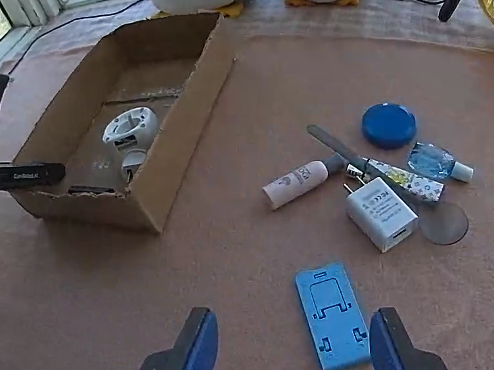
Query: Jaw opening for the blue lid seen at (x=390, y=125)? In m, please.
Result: I'd put it at 0.051 m.
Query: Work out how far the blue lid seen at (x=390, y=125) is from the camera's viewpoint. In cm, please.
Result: Roughly 35.8 cm from the viewpoint.
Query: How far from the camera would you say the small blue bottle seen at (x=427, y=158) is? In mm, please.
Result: 333 mm or so.
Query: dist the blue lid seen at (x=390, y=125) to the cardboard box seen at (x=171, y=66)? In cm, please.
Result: Close to 28.6 cm.
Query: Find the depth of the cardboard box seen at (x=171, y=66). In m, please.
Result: 0.472 m or so.
